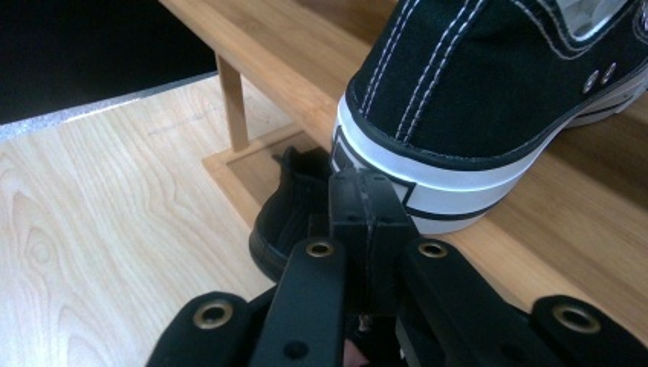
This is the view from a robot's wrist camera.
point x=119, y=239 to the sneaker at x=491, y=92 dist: 0.334m.
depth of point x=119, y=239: 0.316m.
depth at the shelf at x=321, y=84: 0.177m.
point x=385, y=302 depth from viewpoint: 0.083m.
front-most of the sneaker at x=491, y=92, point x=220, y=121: The sneaker at x=491, y=92.
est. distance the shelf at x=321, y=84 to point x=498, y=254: 0.117m.
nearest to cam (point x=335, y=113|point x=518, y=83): Point x=518, y=83.
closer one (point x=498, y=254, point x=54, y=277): Point x=498, y=254.
